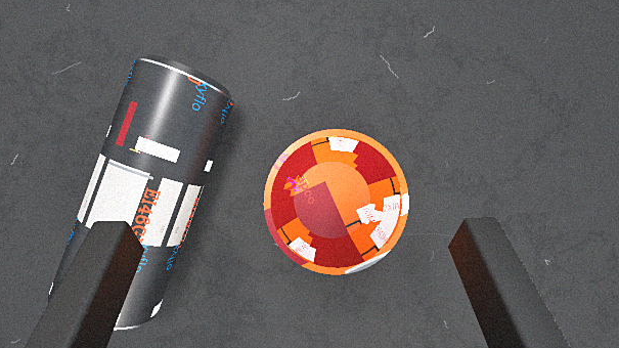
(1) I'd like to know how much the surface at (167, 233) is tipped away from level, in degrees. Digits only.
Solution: 57
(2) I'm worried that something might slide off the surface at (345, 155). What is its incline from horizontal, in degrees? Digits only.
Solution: 52
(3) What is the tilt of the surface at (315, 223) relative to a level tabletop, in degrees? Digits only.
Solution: 0
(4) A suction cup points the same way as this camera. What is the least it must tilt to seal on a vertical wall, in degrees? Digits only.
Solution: 86
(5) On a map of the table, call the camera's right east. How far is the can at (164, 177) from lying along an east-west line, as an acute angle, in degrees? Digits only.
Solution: 70
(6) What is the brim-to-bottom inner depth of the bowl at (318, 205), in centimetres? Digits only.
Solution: 2
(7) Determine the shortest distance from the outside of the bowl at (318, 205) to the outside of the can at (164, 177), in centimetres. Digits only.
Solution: 3
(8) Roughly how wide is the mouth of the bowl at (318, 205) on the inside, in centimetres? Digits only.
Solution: 7
